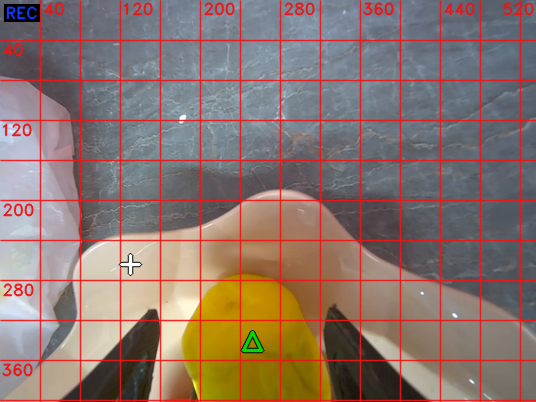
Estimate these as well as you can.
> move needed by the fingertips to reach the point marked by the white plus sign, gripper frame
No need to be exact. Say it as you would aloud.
Fifty-three millimetres to the left, seven millimetres up, twenty-seven millimetres forward.
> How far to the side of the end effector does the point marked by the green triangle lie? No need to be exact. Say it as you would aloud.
Six millimetres to the right.
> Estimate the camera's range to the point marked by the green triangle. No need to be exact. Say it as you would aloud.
Eighty-nine millimetres.
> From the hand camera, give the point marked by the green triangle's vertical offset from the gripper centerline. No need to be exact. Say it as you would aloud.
One millimetre down.
